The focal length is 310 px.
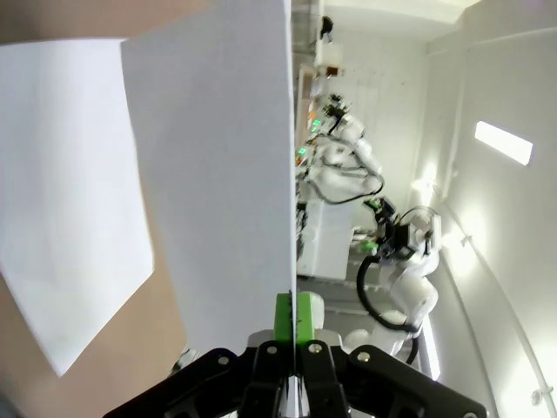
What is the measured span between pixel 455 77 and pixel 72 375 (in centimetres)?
453.6

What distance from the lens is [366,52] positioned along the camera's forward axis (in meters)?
4.34

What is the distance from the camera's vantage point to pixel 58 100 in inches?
8.08

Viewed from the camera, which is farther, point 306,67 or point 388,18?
point 388,18

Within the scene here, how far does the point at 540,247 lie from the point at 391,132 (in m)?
3.29

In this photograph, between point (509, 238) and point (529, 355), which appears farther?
point (509, 238)

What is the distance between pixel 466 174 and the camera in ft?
10.60

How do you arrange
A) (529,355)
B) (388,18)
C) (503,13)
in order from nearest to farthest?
(529,355) → (503,13) → (388,18)

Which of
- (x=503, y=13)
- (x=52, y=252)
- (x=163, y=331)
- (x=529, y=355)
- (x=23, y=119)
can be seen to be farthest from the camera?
(x=503, y=13)

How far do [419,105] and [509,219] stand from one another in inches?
110.66

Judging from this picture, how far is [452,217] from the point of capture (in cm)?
349.4

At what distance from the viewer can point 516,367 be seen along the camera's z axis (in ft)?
6.34

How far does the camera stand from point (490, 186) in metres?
2.72

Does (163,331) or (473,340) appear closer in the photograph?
(163,331)

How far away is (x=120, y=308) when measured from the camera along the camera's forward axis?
1.117 feet

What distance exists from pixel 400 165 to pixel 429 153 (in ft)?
2.00

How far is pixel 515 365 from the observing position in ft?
6.40

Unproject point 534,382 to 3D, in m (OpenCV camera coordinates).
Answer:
(1.965, 1.231, 1.650)

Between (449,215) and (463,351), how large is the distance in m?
1.68

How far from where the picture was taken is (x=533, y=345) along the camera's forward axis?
178.7cm

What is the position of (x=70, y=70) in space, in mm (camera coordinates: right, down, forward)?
(-189, -136, 208)

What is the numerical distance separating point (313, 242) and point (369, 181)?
0.63m

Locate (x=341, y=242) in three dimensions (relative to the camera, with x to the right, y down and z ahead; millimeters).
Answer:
(460, 137, 2448)
